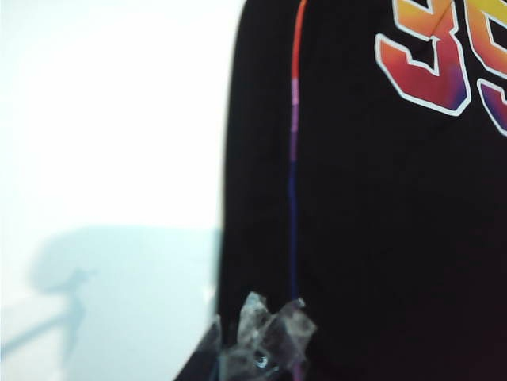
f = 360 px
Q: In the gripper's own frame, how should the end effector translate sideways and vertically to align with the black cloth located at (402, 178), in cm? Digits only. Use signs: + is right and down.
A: (10.4, 3.2)
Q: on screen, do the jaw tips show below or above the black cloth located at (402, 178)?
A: below
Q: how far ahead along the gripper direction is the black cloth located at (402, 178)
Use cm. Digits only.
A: 15.5
